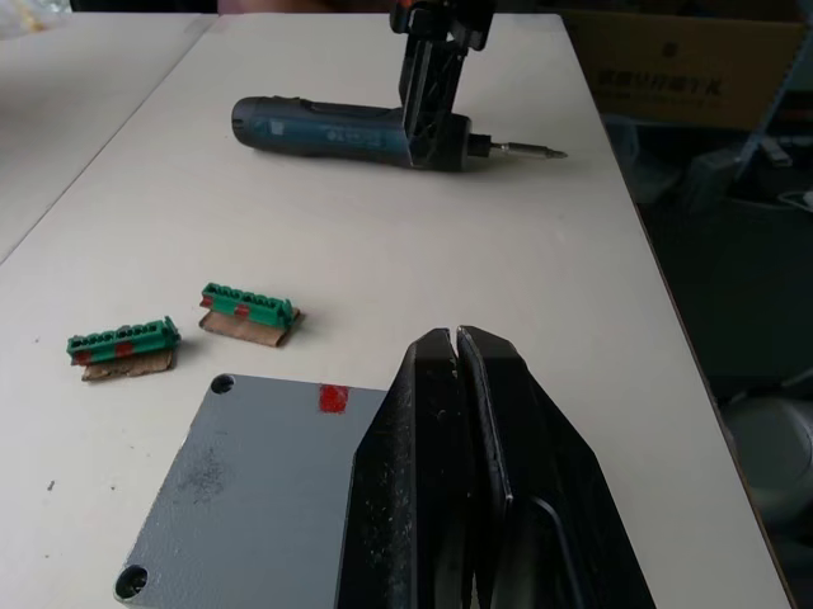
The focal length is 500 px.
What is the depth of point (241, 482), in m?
0.147
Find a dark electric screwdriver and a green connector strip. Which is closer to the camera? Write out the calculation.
Dark electric screwdriver: at (288, 126), depth ≈ 34.0 cm
Green connector strip: at (159, 335), depth ≈ 24.0 cm
Compare the depths: 24.0 < 34.0
Closer to the camera: green connector strip
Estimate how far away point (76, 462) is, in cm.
21.3
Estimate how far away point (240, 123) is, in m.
0.347
